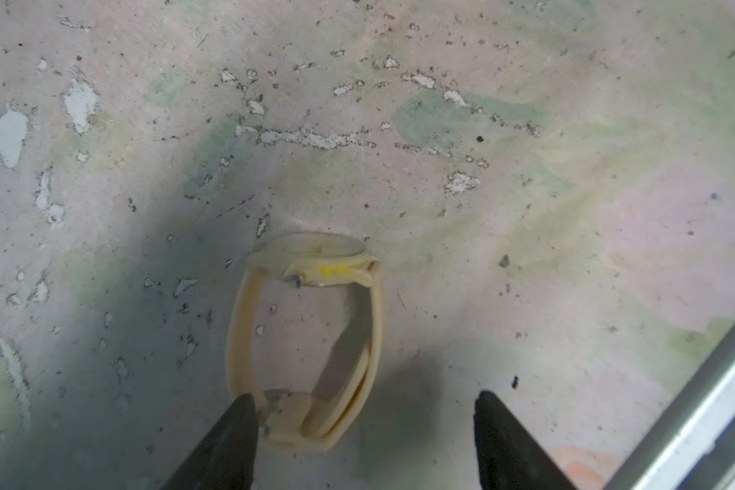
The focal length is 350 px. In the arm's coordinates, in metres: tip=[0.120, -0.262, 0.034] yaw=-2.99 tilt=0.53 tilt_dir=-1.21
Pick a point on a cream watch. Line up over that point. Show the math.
Cream watch: pixel (320, 266)
Going straight down, the gripper lands at: (373, 365)
Gap right in the picture ≈ -0.018 m
Gap up in the picture ≈ 0.030 m
Picture right, in the arm's axes = (cos(yaw), sin(yaw)) = (cos(-2.99), sin(-2.99)) = (-0.989, -0.151)
Picture up, in the arm's axes = (-sin(yaw), cos(yaw)) = (0.151, -0.989)
Move = gap right * picture right + gap up * picture up = -0.018 * (-0.989, -0.151) + 0.030 * (0.151, -0.989) = (0.022, -0.027) m
Target = tip + move = (0.120, -0.262) + (0.022, -0.027) = (0.142, -0.289) m
Distance to move = sqrt(0.022^2 + (-0.027)^2) = 0.035 m
Lined up already (within 0.02 m)? 0.035 >= 0.02, so no
